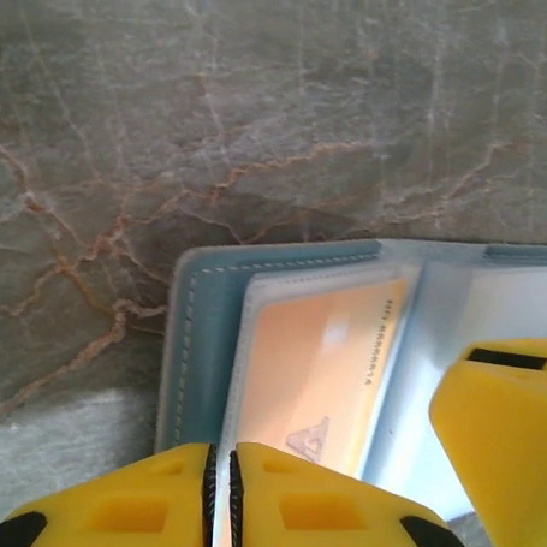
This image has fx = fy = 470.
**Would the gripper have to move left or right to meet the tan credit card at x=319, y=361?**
right

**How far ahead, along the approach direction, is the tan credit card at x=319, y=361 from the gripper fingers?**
2 cm

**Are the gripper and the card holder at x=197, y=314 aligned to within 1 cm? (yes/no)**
no

